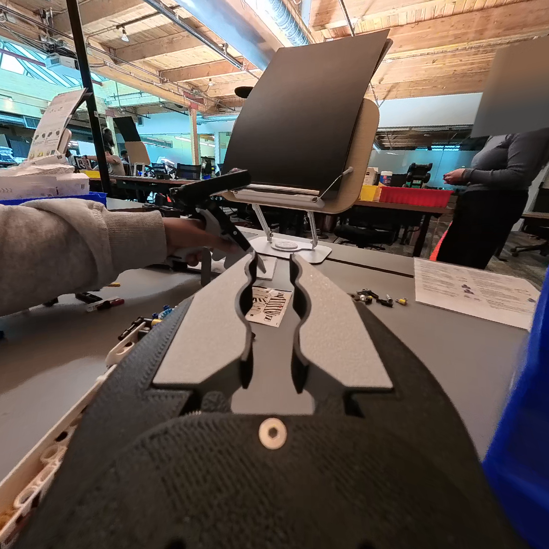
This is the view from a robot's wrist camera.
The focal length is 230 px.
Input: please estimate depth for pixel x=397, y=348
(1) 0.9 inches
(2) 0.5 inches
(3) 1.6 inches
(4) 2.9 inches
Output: 4
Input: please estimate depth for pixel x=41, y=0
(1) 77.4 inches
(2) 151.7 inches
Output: 2
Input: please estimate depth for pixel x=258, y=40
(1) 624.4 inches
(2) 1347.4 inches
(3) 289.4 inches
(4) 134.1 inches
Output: 4
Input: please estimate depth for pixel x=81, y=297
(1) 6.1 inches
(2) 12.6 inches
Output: 2
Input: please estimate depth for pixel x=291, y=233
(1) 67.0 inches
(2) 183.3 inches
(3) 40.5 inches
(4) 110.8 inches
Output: 4
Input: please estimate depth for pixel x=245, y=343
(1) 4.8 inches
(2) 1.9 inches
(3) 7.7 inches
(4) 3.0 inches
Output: 4
